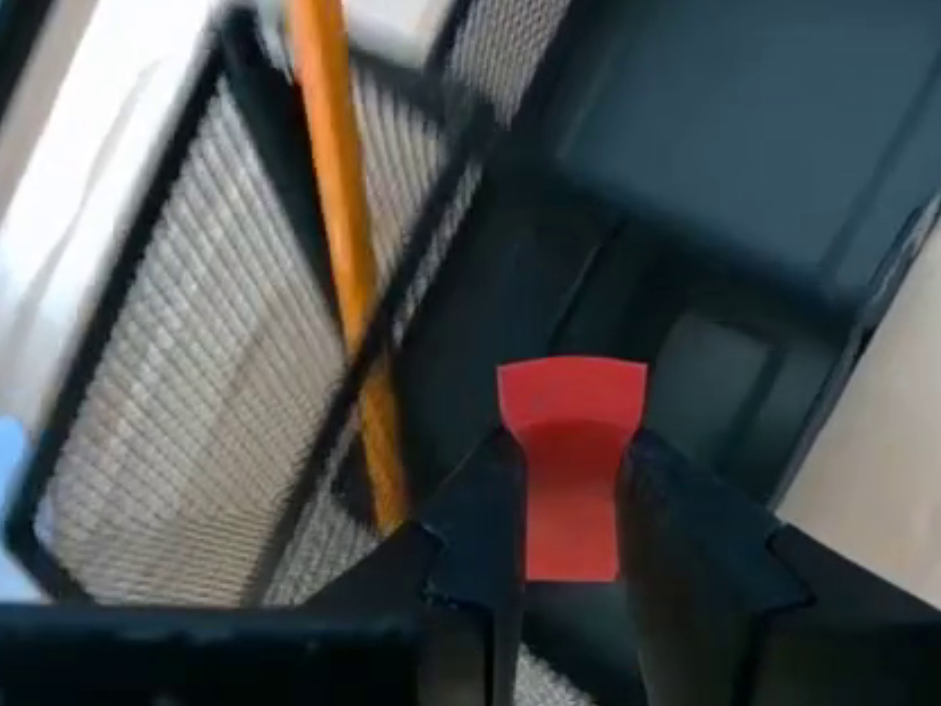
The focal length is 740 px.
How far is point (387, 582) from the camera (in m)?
0.06
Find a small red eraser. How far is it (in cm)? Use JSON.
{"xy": [571, 467], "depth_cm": 9.7}
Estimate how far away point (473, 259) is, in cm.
20.5
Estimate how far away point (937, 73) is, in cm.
15.9
